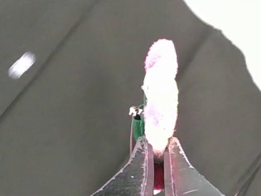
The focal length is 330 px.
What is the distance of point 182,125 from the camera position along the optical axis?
11.13 inches

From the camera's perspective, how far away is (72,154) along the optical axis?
0.28 meters

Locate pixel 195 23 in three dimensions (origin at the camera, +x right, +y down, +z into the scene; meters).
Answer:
(0.060, -0.069, 0.298)

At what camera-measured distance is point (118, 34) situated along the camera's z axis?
0.29 m

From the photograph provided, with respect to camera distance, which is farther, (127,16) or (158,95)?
(127,16)

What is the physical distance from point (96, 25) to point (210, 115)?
129 millimetres

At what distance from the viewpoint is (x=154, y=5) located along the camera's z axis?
0.30 metres

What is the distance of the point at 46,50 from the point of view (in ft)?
0.95

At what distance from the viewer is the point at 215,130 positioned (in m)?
0.28

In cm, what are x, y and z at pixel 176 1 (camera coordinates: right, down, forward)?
(4.3, -8.9, 30.1)

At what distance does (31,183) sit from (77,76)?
3.84 inches

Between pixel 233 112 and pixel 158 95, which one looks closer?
pixel 158 95

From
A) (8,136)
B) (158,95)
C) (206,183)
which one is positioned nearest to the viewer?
(206,183)

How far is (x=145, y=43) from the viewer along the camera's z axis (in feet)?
0.96

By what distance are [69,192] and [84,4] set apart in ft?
0.54

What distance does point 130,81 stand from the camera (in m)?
0.29

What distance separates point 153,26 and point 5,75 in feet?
0.44
